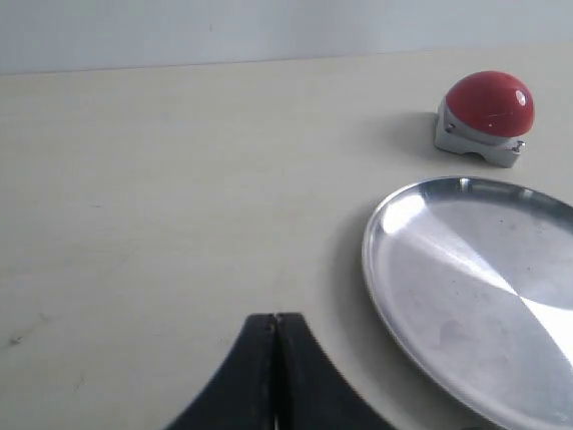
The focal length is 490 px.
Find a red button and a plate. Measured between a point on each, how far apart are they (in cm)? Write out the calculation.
Red button: at (491, 102), depth ≈ 51.0 cm
Plate: at (478, 265), depth ≈ 41.3 cm
Gap across the image ≈ 16.6 cm
Depth gap = 51.0 - 41.3 = 9.7 cm
Total distance = √(gap across the image² + depth gap²) = √(16.6² + 9.7²) = 19.2 cm
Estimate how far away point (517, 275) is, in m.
0.41
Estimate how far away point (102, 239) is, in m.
0.39
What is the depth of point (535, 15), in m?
0.75
